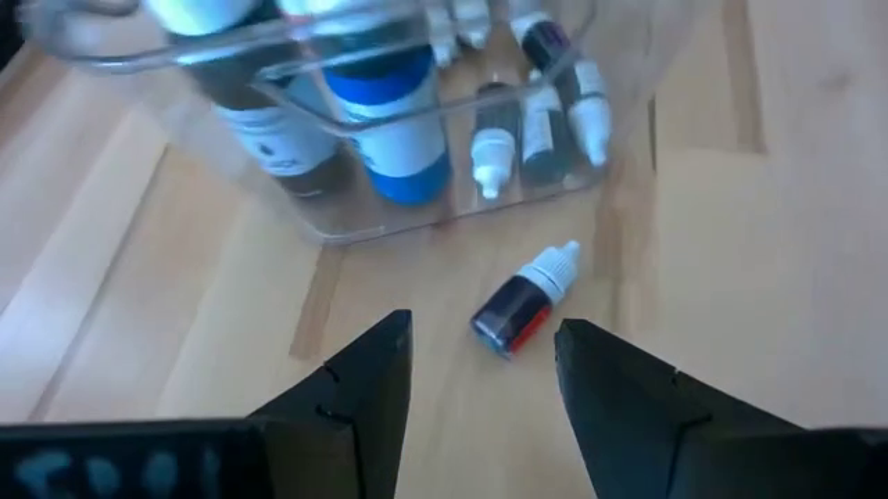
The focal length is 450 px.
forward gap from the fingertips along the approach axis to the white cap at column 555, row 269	57 millimetres.
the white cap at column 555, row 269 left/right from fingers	29 millimetres to the right.
